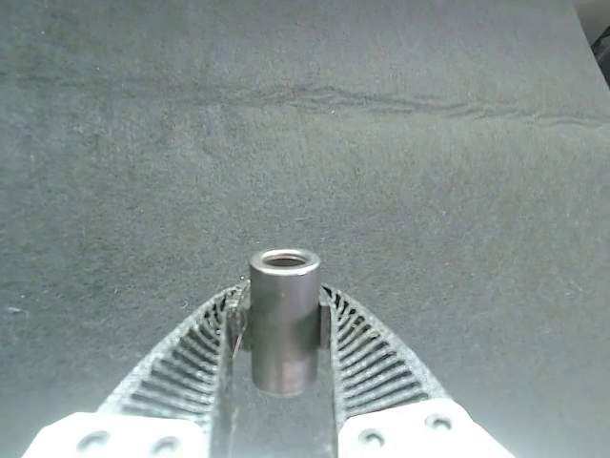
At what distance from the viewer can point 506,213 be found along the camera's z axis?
0.303 m

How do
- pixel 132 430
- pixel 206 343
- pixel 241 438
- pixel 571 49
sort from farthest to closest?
pixel 571 49 > pixel 241 438 > pixel 206 343 > pixel 132 430

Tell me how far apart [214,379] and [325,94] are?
213 mm

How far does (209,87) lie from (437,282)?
173mm

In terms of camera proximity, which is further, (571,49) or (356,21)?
(571,49)

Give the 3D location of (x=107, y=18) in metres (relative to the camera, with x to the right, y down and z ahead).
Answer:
(-0.108, -0.110, 0.224)

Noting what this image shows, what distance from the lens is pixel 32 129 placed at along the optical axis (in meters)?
0.193

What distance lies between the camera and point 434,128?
0.986ft

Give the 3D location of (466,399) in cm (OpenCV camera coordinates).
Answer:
(8.4, 9.5, 24.0)

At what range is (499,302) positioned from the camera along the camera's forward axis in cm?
27.4

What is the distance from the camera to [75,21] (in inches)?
8.53

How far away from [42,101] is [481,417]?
0.906 feet

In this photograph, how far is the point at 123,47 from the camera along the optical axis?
0.732 ft

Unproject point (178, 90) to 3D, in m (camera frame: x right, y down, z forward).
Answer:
(-0.072, -0.073, 0.228)

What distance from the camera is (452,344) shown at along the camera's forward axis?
0.248 meters

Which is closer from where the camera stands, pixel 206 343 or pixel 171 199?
pixel 206 343

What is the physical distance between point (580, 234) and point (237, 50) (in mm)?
282

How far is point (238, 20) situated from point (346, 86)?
7.6 centimetres

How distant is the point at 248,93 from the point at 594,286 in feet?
0.921

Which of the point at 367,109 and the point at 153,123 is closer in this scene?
the point at 153,123

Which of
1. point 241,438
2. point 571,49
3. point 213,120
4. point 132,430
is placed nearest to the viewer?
point 132,430

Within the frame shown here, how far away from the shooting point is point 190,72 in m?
0.234

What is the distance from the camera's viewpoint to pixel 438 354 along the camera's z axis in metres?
0.242
